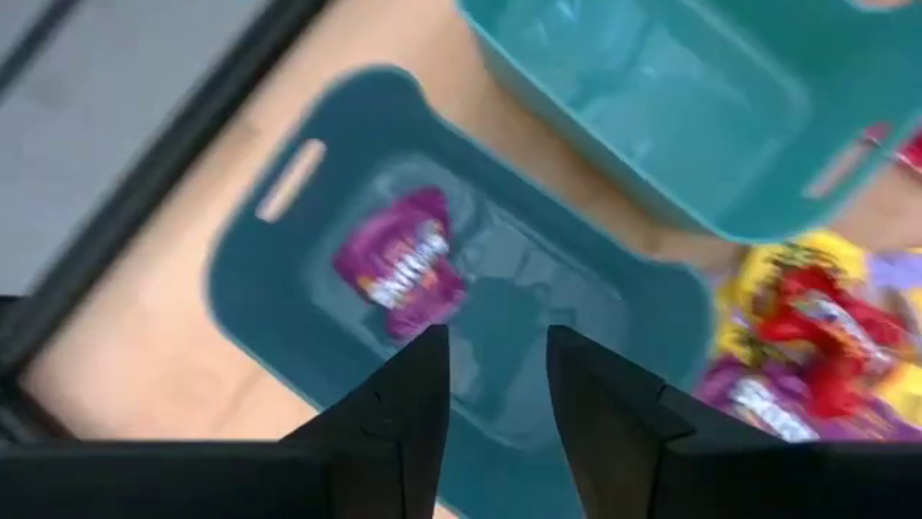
Which vertical way does the arm shift, in its camera's picture, to aim straight at the light teal bin @ (712,95)?
Up

Tool tip moves 0.1 m along its heading. Still short of the dark teal bin @ (549,274) afterwards? Reply YES or NO.
YES

In order to align with the dark teal bin @ (549,274), should the arm translate left or right?
Right

Looking at this frame, should the TCP go left to align with the purple candy packet @ (759,395)? Reply YES or NO.
NO

